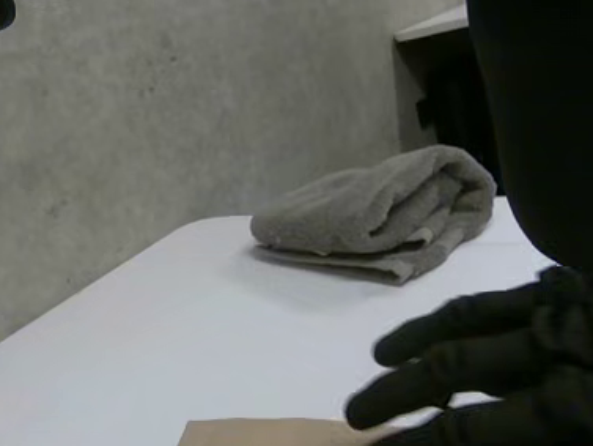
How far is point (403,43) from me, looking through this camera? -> 1763 mm
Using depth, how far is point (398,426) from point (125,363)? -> 264 mm
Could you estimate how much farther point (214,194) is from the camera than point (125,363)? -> 462 mm
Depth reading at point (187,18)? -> 964 mm
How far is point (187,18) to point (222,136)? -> 203 mm
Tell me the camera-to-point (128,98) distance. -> 847 mm
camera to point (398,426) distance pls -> 389 mm
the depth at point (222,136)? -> 1033 mm
